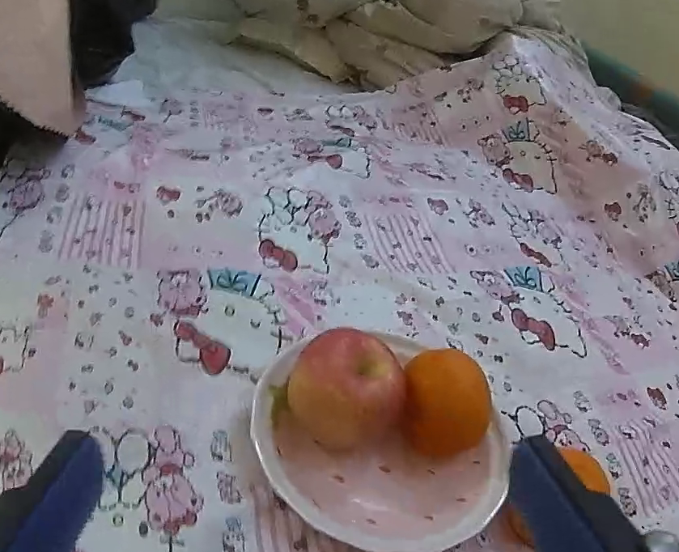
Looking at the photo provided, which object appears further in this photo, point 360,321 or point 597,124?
point 597,124

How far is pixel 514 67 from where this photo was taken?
813 mm

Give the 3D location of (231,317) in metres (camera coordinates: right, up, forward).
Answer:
(-0.094, -0.036, 0.424)

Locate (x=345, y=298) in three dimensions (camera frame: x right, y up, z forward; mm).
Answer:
(6, -22, 488)

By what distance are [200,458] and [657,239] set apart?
70.8 centimetres

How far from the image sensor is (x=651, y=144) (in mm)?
760

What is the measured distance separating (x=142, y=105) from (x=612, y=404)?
767 mm

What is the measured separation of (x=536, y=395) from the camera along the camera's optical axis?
1.430ft

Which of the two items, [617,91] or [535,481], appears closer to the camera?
[535,481]

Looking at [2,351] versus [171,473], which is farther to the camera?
[2,351]

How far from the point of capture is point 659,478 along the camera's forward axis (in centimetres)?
36.8

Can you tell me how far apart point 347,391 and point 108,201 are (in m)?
0.345

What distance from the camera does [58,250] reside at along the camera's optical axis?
0.414 meters

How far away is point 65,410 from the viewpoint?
0.998ft

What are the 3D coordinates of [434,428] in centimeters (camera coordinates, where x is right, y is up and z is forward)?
(6.9, -10.8, 34.1)

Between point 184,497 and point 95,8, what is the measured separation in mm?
650

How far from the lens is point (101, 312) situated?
1.237ft

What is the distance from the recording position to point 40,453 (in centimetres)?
27.4

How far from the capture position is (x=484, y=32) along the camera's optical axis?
2.853 feet

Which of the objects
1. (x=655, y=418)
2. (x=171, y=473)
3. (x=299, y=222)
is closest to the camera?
(x=171, y=473)

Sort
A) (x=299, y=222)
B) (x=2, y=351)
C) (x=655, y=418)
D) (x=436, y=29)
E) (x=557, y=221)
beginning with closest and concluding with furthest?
(x=2, y=351) < (x=655, y=418) < (x=299, y=222) < (x=557, y=221) < (x=436, y=29)

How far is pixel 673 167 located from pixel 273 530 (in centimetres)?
83.2

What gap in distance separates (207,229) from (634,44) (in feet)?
4.580
